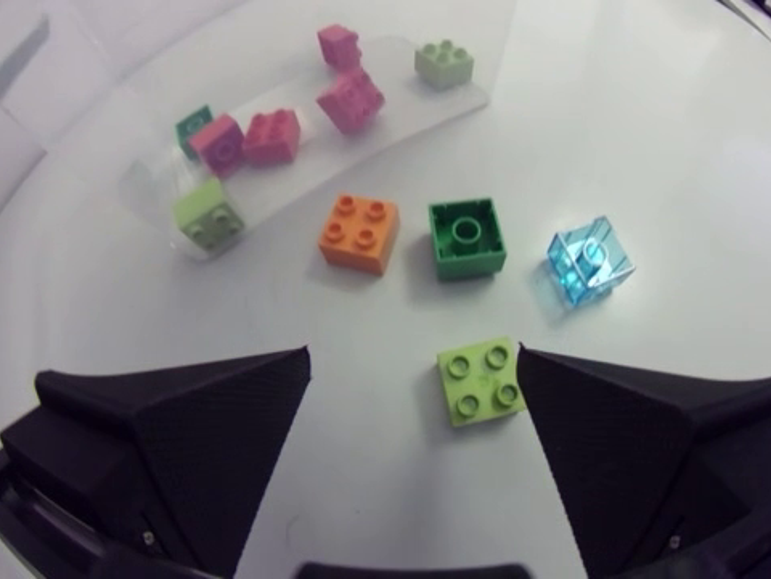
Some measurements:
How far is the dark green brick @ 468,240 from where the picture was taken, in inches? Its depth is about 7.0 in.
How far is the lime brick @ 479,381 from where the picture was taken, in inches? Its depth is about 5.3 in.
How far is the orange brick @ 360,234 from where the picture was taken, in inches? Its depth is about 6.7 in.
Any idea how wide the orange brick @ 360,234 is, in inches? Probably around 1.4 in.
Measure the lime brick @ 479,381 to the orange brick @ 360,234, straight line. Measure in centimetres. About 8.6 cm apart.
